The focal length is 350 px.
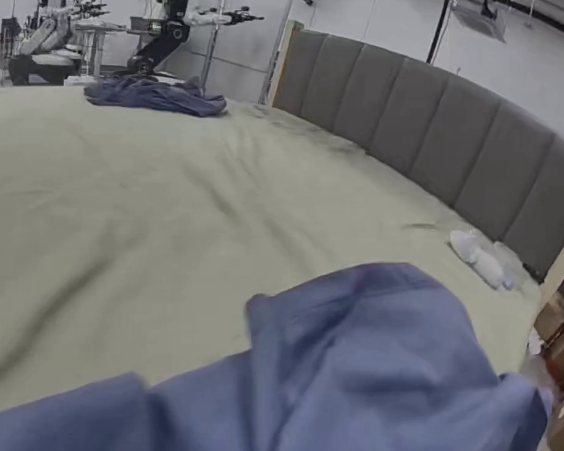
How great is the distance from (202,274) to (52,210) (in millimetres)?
136

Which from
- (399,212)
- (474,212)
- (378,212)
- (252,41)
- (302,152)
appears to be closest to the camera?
(378,212)

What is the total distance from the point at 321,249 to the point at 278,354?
221 mm

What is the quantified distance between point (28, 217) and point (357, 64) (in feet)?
3.751

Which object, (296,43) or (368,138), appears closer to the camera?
(368,138)

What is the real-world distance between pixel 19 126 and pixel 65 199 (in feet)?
0.922

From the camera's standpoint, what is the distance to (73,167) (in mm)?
329

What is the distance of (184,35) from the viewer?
8.169 feet

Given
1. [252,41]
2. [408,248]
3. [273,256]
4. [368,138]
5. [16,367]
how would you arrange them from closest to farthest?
[16,367], [273,256], [408,248], [368,138], [252,41]

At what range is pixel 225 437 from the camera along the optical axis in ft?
0.350

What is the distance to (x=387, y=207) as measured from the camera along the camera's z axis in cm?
62.3

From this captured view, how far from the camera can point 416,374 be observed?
14.6 cm

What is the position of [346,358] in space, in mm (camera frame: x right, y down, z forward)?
(30, 55, 143)

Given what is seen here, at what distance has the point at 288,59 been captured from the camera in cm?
132.4

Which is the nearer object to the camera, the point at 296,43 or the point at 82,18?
the point at 296,43

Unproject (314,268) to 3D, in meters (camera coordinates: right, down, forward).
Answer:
(0.029, 0.037, 0.312)

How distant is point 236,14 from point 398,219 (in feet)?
8.242

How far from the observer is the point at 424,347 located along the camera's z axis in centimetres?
16.2

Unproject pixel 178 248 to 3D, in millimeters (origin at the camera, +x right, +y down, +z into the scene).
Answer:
(-77, 16, 256)

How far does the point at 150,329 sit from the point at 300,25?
1430mm

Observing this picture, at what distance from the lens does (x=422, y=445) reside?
0.404 feet

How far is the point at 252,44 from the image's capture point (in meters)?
2.971

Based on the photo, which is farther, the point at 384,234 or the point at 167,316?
the point at 384,234
